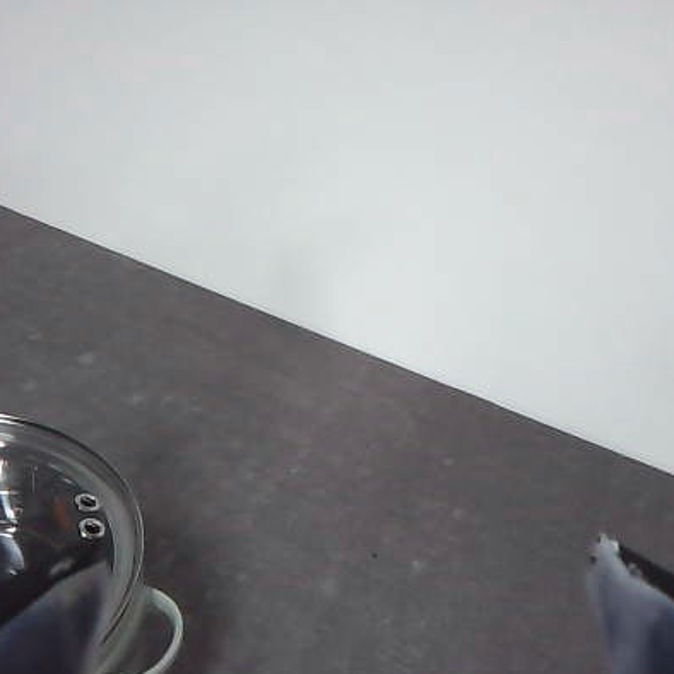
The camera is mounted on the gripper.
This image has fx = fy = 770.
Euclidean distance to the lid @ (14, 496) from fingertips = 434 millimetres
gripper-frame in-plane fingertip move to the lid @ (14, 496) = left: 220 millimetres and down: 165 millimetres
